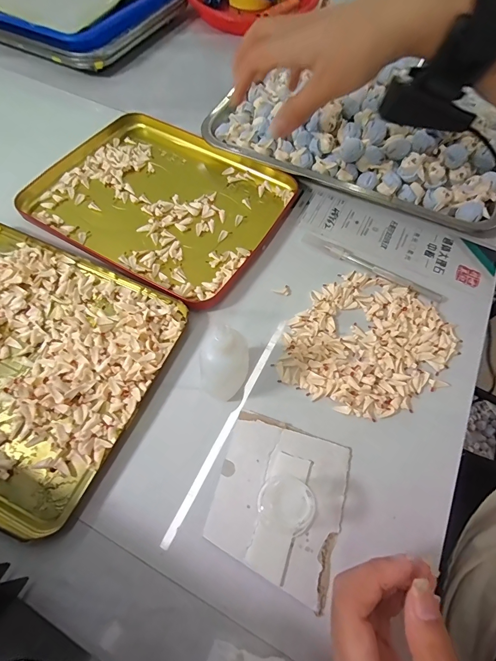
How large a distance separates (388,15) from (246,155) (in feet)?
0.646

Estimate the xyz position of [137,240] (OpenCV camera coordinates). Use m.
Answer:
(-0.114, -0.093, 0.347)

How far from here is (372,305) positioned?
31.8cm

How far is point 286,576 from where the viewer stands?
220mm

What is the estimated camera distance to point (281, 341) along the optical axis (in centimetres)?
29.9

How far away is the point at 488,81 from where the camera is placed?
0.752 ft

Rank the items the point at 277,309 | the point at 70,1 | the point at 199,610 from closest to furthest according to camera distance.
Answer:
1. the point at 199,610
2. the point at 277,309
3. the point at 70,1

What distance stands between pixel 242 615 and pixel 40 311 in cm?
27.9

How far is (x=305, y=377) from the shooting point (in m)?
0.285

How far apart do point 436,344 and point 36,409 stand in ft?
1.096

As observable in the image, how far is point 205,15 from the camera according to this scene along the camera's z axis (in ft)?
1.749

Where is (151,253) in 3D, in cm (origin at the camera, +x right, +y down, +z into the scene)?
(-9.5, -7.6, 33.3)

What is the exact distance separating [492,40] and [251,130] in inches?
9.64

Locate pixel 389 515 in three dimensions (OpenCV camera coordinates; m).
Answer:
(0.101, 0.132, 0.241)

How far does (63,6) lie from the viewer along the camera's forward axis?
57.9cm

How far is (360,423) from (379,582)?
0.112m

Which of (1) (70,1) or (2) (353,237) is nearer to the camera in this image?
(2) (353,237)

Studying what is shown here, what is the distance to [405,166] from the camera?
355 millimetres

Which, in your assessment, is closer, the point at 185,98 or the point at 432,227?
the point at 432,227

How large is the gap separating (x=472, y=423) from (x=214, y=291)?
0.972m

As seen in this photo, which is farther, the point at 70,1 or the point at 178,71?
the point at 70,1

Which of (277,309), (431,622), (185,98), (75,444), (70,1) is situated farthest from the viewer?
(70,1)

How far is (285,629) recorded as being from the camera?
21.0 cm
